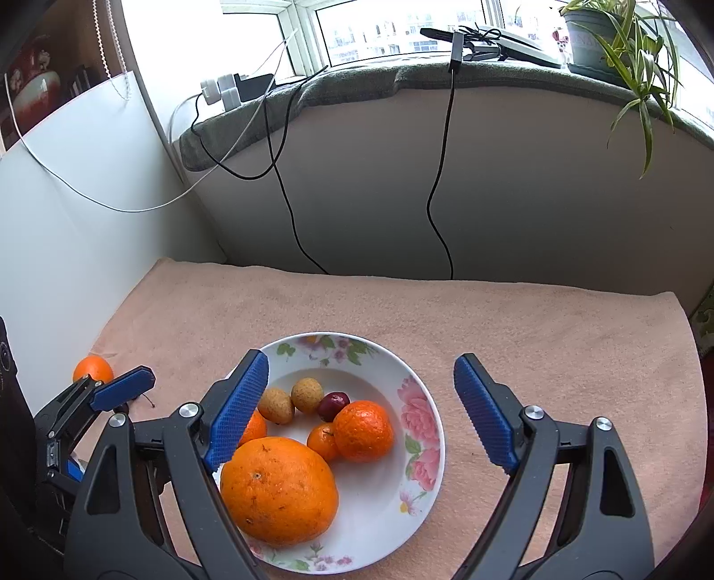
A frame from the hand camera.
Need the farther of the dark cherry located at (332, 405) and the white flowered plate located at (379, 490) from the camera.
Answer: The dark cherry.
Looking at this photo, what's the depth of the tiny orange fruit located at (322, 441)?
Answer: 154 mm.
Say the depth of the spot at (415, 127).
Answer: 275 mm.
Along the optical axis, what's the offset from the spot at (458, 86) to the spot at (489, 168)?
Answer: 54 mm.
How far from the camera would you say the spot at (442, 264) is?
Answer: 406 mm.
